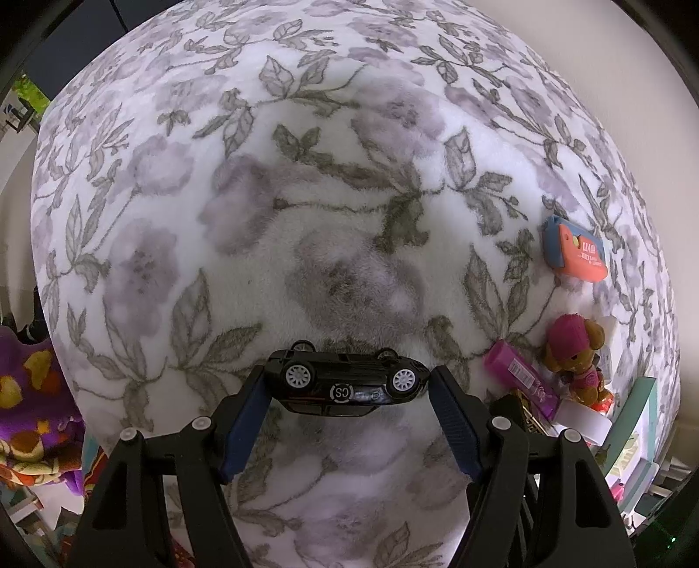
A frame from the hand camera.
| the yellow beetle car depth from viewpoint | Not in the image. |
| depth margin pixel [171, 254] over the black toy car located at [349, 380] | 1.0 inches. |
